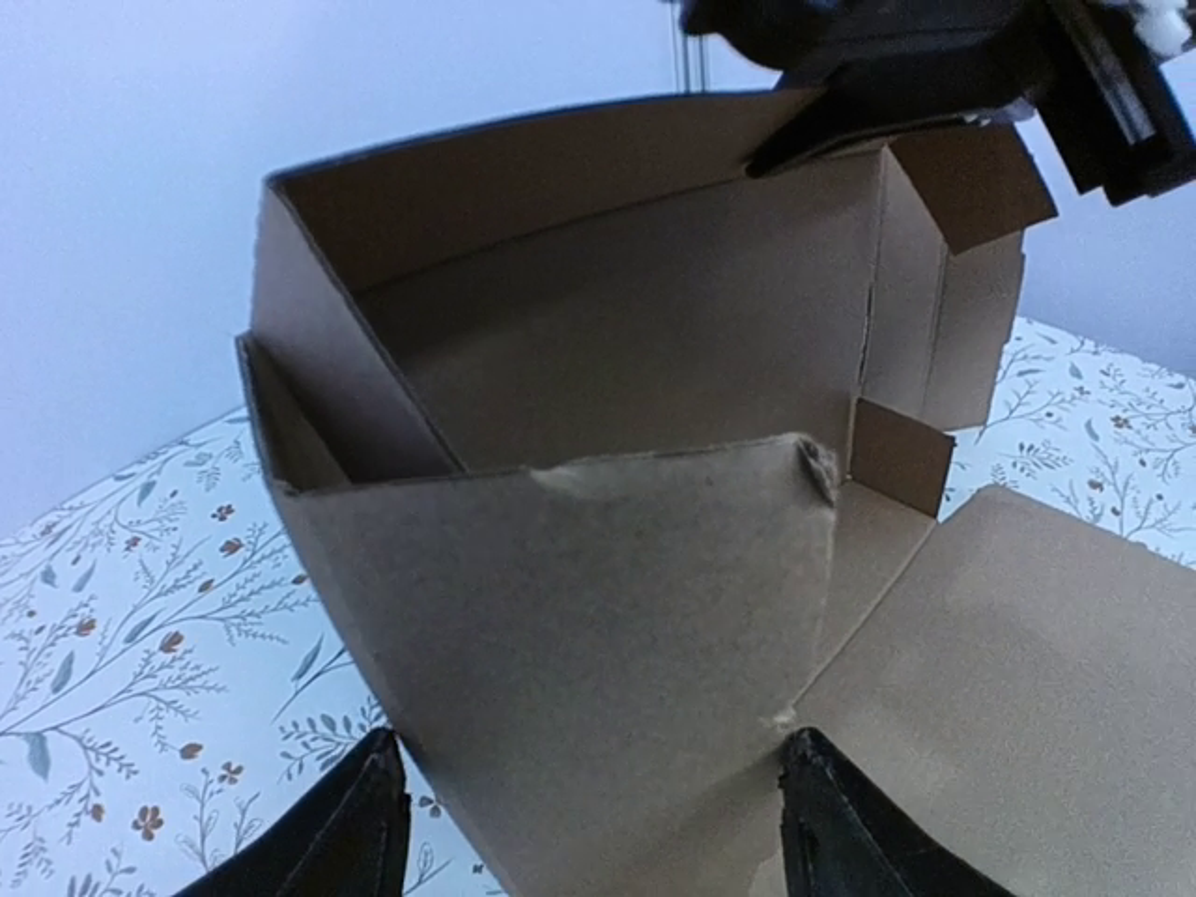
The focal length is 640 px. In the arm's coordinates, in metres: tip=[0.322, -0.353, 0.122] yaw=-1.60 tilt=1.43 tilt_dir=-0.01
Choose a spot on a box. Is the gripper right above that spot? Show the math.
Box: pixel (563, 363)
Where the gripper would land: (595, 768)
Gap right in the image ≈ -0.005 m
Gap up in the image ≈ 0.080 m
Image right, in the arm's axes = (cos(yaw), sin(yaw)) = (cos(-1.60), sin(-1.60)) = (-0.029, -1.000)
Image up, in the arm's axes = (-sin(yaw), cos(yaw)) = (1.000, -0.029)
Move = gap right * image right + gap up * image up = -0.005 * (-0.029, -1.000) + 0.080 * (1.000, -0.029) = (0.080, 0.003) m
New position = tip + move = (0.322, -0.353) + (0.080, 0.003) = (0.402, -0.350) m
Length of the move = sqrt(0.080^2 + 0.003^2) = 0.080 m
Lined up (within 0.02 m)? 0.080 >= 0.02, so no
